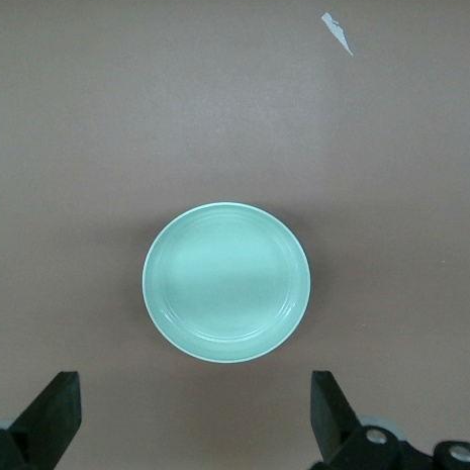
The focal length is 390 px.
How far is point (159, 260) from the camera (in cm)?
46.8
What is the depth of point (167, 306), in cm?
48.0
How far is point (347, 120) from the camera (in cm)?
45.1
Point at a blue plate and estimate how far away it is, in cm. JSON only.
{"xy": [225, 275], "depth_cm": 48.0}
